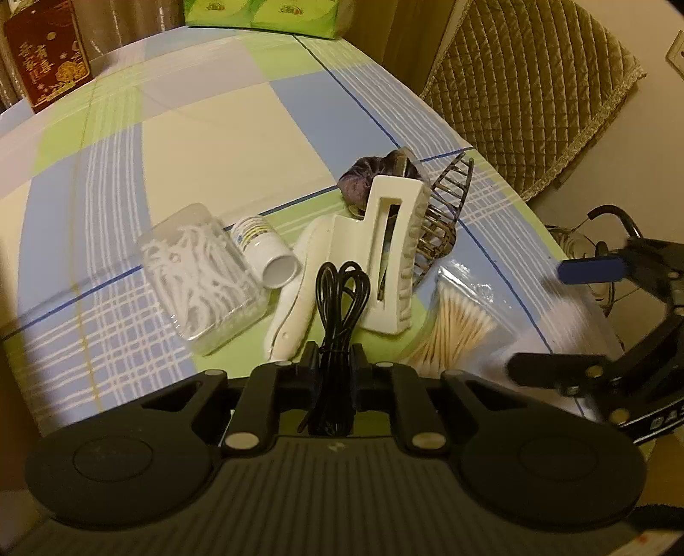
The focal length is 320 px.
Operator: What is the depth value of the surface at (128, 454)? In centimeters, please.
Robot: About 4.8 cm.
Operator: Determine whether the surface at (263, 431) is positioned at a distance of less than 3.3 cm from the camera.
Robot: no
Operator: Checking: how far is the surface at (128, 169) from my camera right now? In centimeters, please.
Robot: 23.6 cm, roughly.
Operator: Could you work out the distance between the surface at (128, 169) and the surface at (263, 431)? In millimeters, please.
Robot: Roughly 277 mm in a straight line.
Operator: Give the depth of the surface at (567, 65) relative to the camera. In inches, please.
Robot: About 16.2 in.
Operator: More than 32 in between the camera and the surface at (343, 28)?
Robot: no
